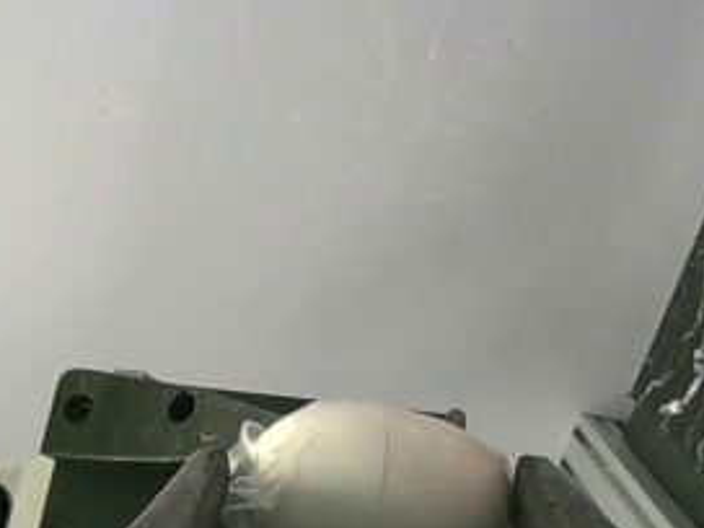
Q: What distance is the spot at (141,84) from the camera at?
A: ~26.4 inches
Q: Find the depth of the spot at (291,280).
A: ~28.8 inches
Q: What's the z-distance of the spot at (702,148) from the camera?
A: ~28.3 inches
